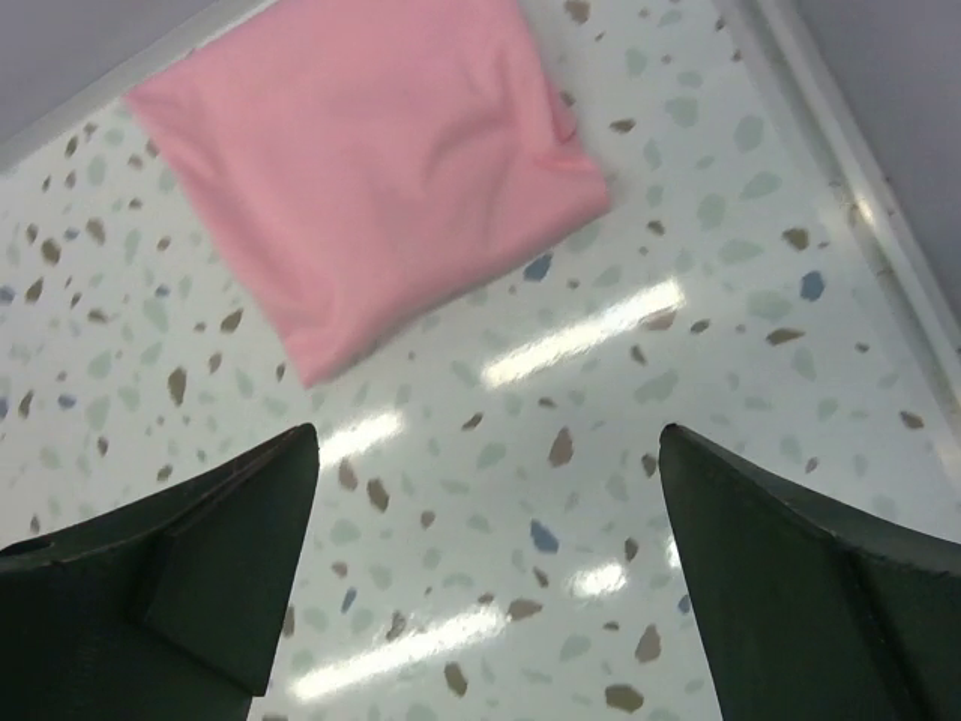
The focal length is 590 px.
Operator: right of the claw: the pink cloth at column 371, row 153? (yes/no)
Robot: No.
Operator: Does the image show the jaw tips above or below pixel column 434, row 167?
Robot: In the image, the jaw tips are below pixel column 434, row 167.
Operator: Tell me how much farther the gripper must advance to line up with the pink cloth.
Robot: Close to 21.4 cm.
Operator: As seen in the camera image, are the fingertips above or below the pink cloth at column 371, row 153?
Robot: The fingertips appear below the pink cloth at column 371, row 153 in the camera image.
